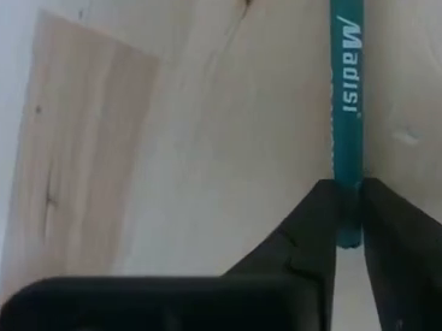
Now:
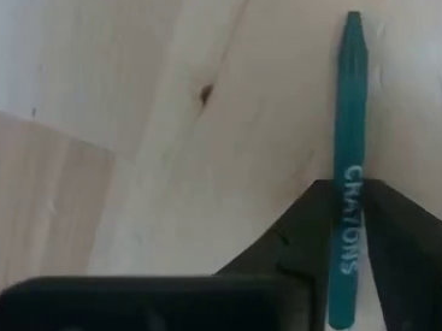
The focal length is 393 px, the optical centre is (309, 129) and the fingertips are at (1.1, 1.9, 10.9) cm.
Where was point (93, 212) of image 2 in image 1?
[134, 122]
